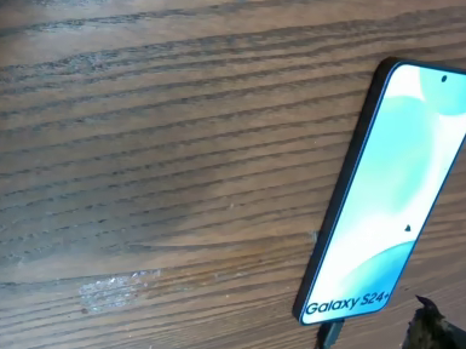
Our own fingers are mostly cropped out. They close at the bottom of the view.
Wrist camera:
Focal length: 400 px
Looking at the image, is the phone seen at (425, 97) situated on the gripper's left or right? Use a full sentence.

Aligning the TCP with the phone seen at (425, 97) requires a shift to the right.

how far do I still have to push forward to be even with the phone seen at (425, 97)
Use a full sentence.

The along-axis distance from the fingertips to the phone seen at (425, 97) works out to 4.8 inches.

